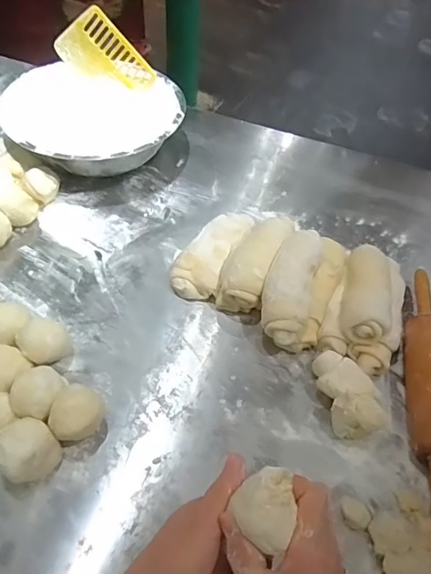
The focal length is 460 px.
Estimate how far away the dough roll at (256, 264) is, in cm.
59.7
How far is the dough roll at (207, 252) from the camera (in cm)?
62.2
